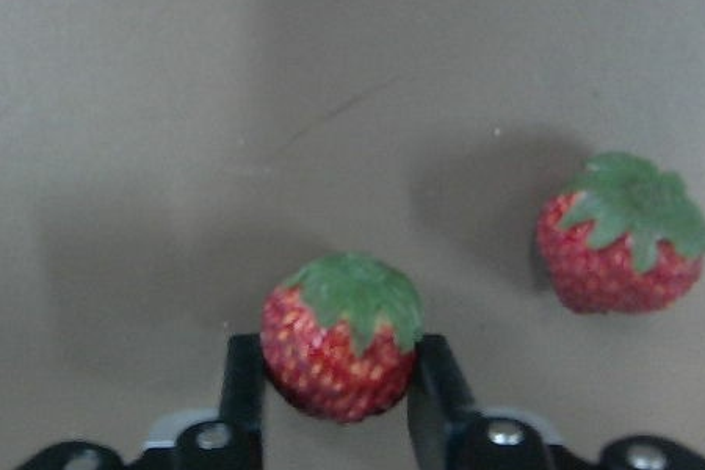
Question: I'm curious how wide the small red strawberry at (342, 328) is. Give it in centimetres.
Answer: 3.0

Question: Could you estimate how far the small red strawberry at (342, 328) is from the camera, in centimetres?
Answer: 13.7

